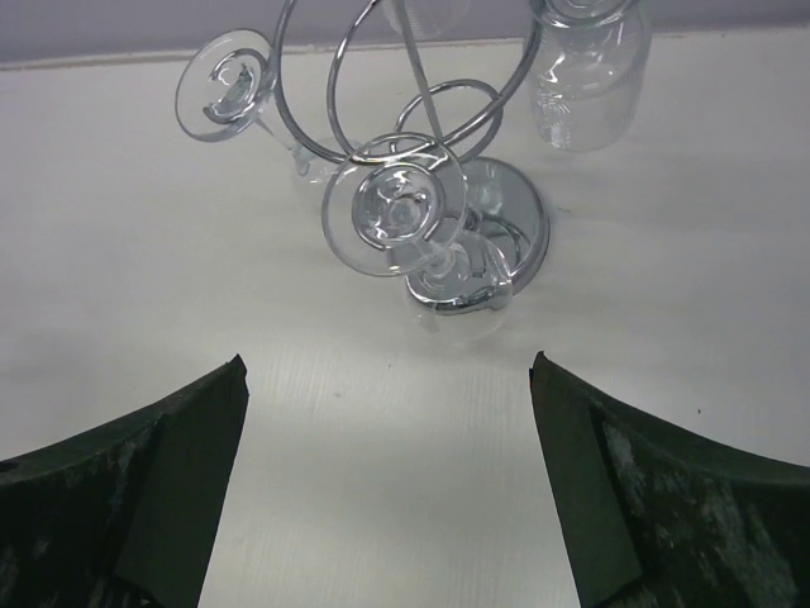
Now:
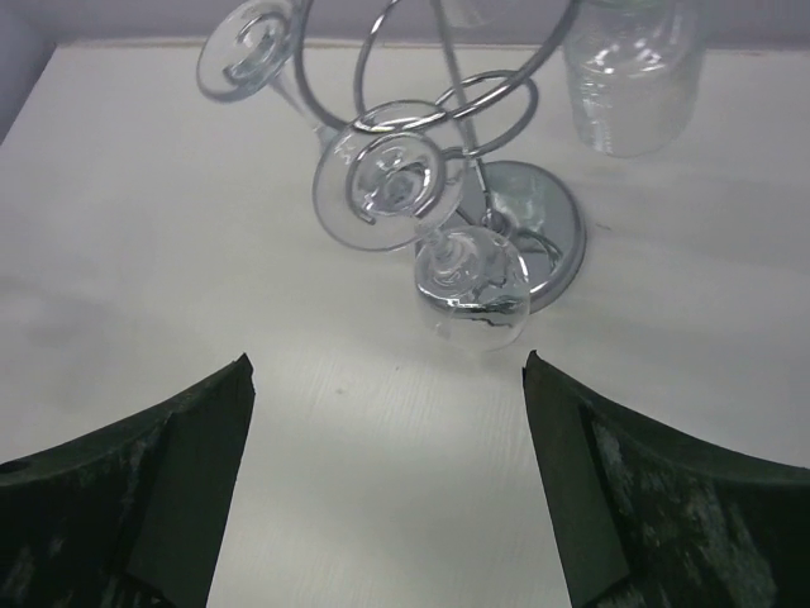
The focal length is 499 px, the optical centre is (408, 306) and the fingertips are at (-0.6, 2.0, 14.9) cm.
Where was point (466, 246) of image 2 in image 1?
[456, 252]
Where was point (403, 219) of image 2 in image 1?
[411, 244]
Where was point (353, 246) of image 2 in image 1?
[364, 272]
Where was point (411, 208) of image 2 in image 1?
[419, 233]
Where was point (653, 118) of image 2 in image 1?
[606, 118]
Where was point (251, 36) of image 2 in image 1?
[226, 72]
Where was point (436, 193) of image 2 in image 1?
[439, 218]
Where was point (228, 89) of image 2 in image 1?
[212, 130]
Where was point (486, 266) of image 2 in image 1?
[470, 264]
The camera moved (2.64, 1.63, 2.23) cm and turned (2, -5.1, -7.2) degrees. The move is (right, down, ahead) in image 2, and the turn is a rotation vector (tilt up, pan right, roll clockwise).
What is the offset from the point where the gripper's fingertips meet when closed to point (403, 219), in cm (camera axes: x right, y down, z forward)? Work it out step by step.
Match in image 1: (411, 244)
Lens distortion: small
With the camera's turn undone = (411, 244) rotated by (-2, 5.1, 7.2) degrees = (462, 265)
Disparity in x = 462 − 403 = 59 px
Pixels from centre = 462 − 408 = 54 px
Depth = (focal length × move right − pixels from centre × move ahead) / disparity = (499 × 2.64 − 54 × 2.23) / 59 = (1317.36 − 120.42) / 59 = 1196.94 / 59 = 20.3 cm
Right of the camera = (x − centre x) × depth / focal length = (403 − 408) × 20.3 / 499 = -0.2 cm
Down from the camera = (y − centre y) × depth / focal length = (219 − 306) × 20.3 / 499 = -3.5 cm
Offset = (right, down, depth) − fingertips = (-0.2, -3.5, 20.3) − (-0.6, 2.0, 14.9) = (0.4, -5.5, 5.4) cm
If I closed now, would that point be between the fingertips? no
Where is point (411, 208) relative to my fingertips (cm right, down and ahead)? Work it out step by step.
Match in image 1: (419, 233)
Lens distortion: small
With the camera's turn undone = (419, 233) rotated by (-2, 5.1, 7.2) degrees = (471, 255)
Disparity in x = 471 − 411 = 60 px
Pixels from centre = 471 − 408 = 63 px
Depth = (focal length × move right − pixels from centre × move ahead) / disparity = (499 × 2.64 − 63 × 2.23) / 60 = (1317.36 − 140.49) / 60 = 1176.87 / 60 = 19.6 cm
Right of the camera = (x − centre x) × depth / focal length = (411 − 408) × 19.6 / 499 = 0.1 cm
Down from the camera = (y − centre y) × depth / focal length = (208 − 306) × 19.6 / 499 = -3.8 cm
Offset = (right, down, depth) − fingertips = (0.1, -3.8, 19.6) − (-0.6, 2.0, 14.9) = (0.7, -5.8, 4.7) cm
If I closed now, would that point be between the fingertips? no
